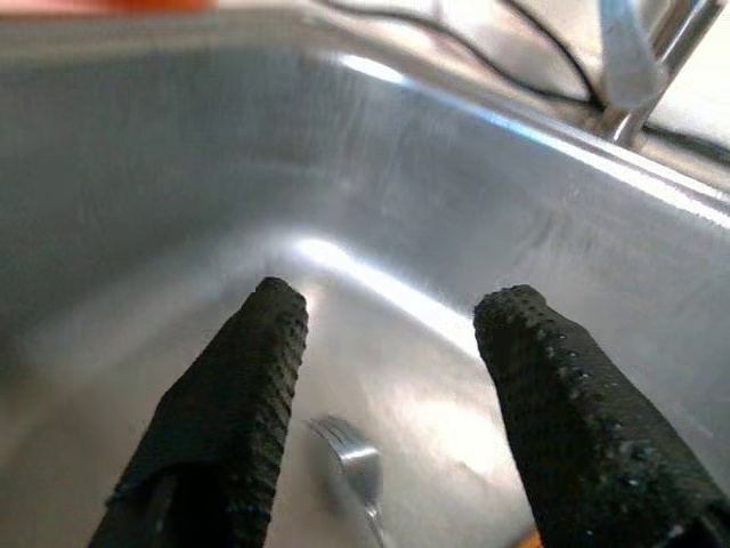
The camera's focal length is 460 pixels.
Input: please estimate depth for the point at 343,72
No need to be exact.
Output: 29 cm
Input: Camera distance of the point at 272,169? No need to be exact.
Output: 32 cm
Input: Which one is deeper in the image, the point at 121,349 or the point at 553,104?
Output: the point at 553,104
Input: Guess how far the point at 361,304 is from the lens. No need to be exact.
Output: 36 cm
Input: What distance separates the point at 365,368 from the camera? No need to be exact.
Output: 33 cm
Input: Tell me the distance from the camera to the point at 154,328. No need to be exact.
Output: 29 cm
